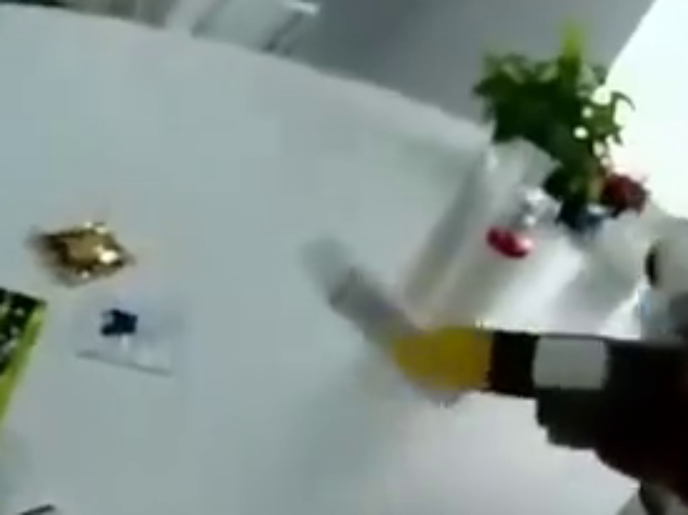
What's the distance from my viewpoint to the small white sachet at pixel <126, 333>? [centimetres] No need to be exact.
~31 cm
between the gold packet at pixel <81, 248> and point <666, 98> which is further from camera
point <666, 98>
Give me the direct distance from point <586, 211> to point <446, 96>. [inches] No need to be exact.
~77 in
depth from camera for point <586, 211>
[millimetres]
~1155 mm
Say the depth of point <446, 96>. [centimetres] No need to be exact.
~292 cm
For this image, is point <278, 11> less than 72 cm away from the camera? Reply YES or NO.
NO
